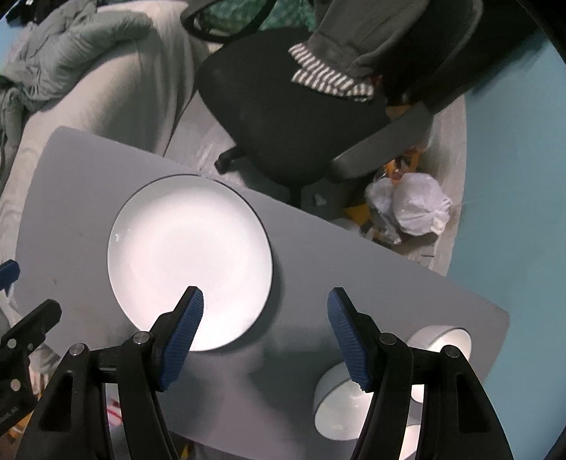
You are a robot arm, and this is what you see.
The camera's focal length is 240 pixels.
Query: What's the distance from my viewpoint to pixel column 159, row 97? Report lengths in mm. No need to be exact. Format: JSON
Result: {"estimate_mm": 726}
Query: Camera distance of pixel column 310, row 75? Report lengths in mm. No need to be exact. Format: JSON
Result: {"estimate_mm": 480}
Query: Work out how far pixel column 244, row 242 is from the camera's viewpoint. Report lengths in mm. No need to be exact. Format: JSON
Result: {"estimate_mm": 216}
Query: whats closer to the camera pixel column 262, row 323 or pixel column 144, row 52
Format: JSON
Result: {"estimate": "pixel column 262, row 323"}
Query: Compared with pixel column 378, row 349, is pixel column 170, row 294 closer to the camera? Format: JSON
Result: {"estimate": false}
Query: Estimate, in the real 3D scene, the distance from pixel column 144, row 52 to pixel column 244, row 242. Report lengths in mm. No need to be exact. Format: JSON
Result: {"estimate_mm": 811}
